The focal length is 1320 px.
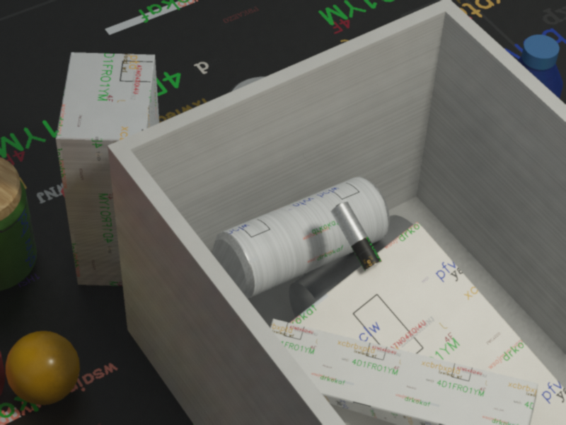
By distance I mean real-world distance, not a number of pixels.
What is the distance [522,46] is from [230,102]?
47.4 centimetres

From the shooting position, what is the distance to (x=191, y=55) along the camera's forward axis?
51.18 inches

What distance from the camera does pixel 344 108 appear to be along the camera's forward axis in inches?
40.50

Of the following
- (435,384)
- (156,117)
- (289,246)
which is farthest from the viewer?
(156,117)

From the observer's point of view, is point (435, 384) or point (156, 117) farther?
point (156, 117)

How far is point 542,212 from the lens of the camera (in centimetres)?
101.8

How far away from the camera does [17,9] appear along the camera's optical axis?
1.34m

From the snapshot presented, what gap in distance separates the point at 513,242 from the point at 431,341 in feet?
0.57

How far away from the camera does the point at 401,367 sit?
893 mm

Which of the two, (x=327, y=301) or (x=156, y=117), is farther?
(x=156, y=117)

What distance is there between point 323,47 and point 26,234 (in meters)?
0.39

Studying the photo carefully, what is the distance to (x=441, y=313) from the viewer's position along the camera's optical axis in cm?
94.1

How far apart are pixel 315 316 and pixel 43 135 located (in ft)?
1.34

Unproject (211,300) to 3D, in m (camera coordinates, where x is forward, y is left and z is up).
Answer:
(0.860, 0.046, -0.057)

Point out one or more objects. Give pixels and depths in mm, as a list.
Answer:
- can [298, 236]: 978 mm
- ball [42, 367]: 997 mm

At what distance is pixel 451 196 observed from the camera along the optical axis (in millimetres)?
1129

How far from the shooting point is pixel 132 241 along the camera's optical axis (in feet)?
3.16

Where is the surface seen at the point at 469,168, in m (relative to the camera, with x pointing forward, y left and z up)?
(1.085, -0.153, 0.036)
